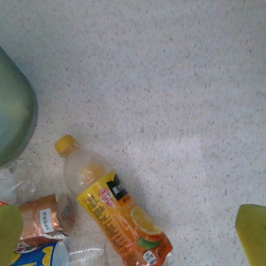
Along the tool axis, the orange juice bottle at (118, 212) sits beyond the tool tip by 4.9 in.
